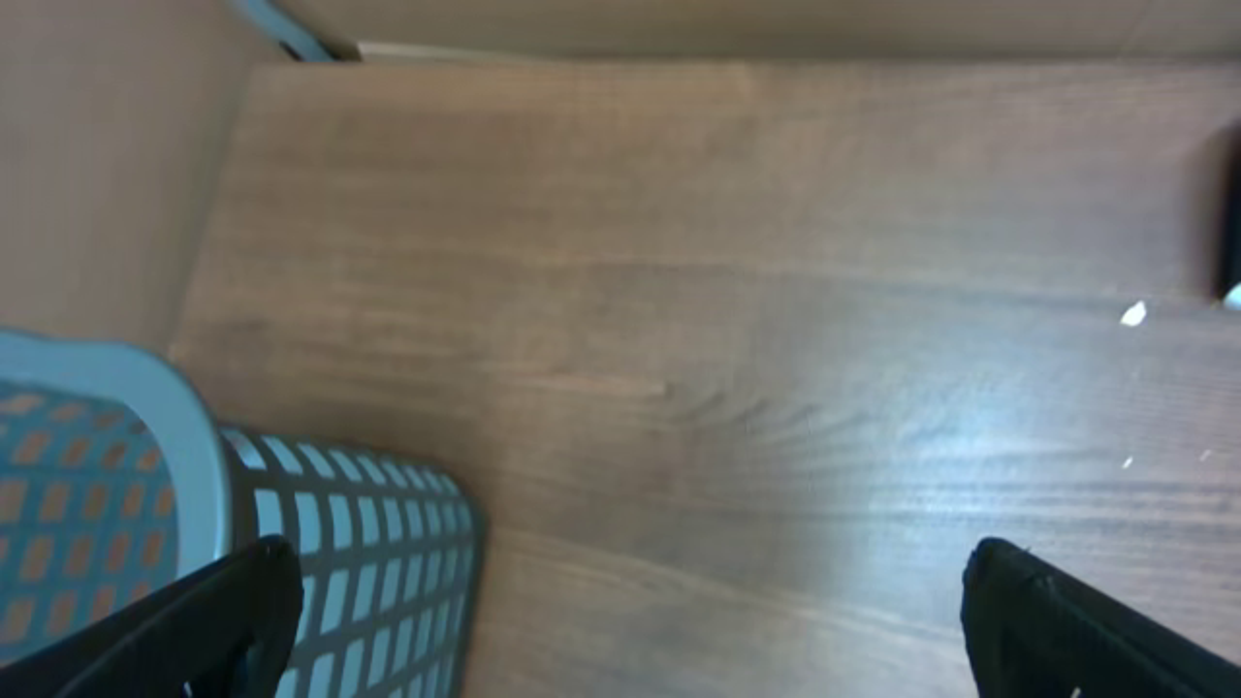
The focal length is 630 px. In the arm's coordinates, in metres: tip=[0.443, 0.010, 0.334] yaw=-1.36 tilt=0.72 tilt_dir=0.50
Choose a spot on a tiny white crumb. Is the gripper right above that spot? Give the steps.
Tiny white crumb: pixel (1135, 313)
Going straight down, the gripper lands at: (746, 517)
Offset right in the picture ~ 0.239 m
Offset up in the picture ~ 0.123 m
Picture right, in the arm's axes = (cos(yaw), sin(yaw)) = (cos(-1.36), sin(-1.36)) = (0.209, -0.978)
Picture up, in the arm's axes = (-sin(yaw), cos(yaw)) = (0.978, 0.209)
Move = offset right * picture right + offset up * picture up = 0.239 * (0.209, -0.978) + 0.123 * (0.978, 0.209) = (0.170, -0.208) m
Goal = tip + move = (0.443, 0.010) + (0.170, -0.208) = (0.613, -0.198) m
Length of the move = sqrt(0.170**2 + (-0.208)**2) = 0.269 m
Lined up (within 0.02 m)? 0.269 >= 0.02, so no
